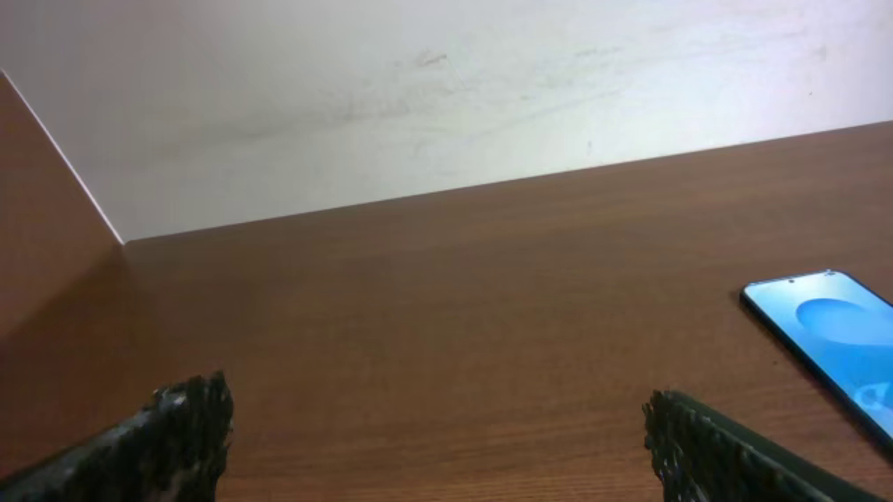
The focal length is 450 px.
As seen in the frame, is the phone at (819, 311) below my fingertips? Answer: no
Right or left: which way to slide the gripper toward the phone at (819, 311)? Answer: right
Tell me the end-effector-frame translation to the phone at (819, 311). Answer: right 10.1 in / down 4.0 in / forward 7.5 in
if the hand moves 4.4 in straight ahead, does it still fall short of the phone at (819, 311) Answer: yes
